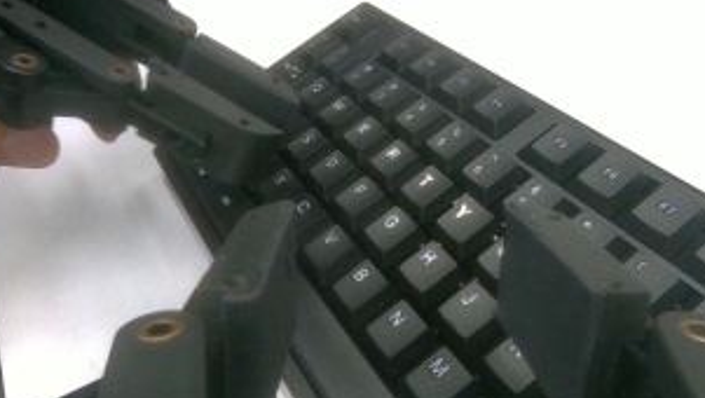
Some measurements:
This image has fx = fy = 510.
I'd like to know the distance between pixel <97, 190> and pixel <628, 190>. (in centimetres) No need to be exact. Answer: roughly 23 centimetres
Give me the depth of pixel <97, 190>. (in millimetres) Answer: 253 millimetres from the camera.
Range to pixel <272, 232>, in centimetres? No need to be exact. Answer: Looks like 9 centimetres.
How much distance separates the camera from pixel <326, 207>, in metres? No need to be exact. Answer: The camera is 0.19 metres from pixel <326, 207>.
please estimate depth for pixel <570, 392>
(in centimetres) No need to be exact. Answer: Approximately 8 centimetres.
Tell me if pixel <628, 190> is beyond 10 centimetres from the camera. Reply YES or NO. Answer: YES.
